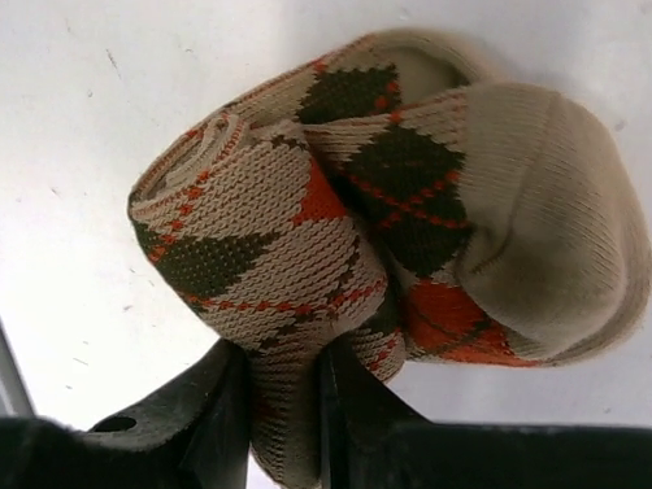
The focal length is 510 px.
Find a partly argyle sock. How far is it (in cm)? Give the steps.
Position in the image: (416, 204)
Edges: (223, 336), (598, 123)
Size in the image = sqrt((598 - 223)^2 + (336 - 123)^2) = 431 px
Real size: about 8.7 cm
Distance from the camera = focal length * real size / size in the image = 510 * 8.7 / 431 = 10.3 cm
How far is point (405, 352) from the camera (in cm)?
12.9
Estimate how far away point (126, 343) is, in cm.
20.9
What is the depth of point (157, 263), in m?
0.11
